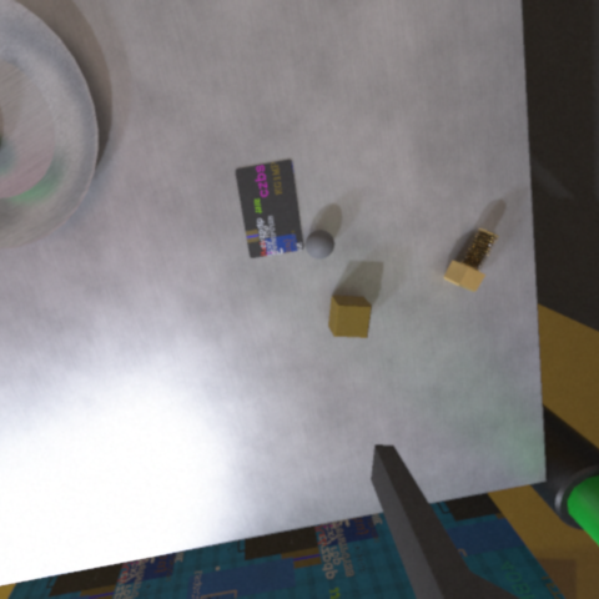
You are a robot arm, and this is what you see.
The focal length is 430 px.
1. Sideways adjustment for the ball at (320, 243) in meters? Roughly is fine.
For the ball at (320, 243): 0.08 m right.
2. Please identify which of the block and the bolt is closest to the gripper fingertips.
Pretty sure it's the block.
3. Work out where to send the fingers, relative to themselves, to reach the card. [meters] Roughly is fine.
Travel 0.04 m right, 0.04 m up and 0.32 m forward.
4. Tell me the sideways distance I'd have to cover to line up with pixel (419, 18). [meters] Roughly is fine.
It comes to 0.16 m right.
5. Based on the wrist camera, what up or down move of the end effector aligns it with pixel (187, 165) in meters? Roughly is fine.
I'd say 0.08 m up.
